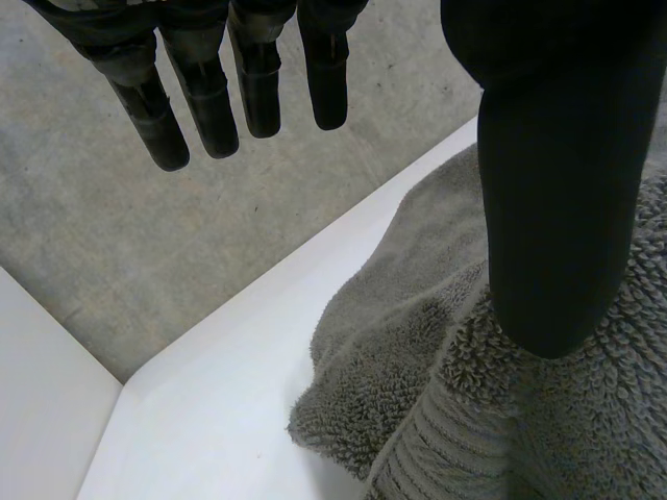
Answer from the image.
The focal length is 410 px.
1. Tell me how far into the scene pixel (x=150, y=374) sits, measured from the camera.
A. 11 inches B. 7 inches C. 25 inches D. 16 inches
C.
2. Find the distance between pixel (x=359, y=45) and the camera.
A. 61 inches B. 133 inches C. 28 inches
C.
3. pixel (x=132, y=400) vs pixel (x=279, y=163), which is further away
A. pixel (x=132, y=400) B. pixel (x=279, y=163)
B.
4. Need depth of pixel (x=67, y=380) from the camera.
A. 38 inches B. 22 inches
B.
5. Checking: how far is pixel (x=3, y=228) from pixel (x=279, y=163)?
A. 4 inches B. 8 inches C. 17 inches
C.
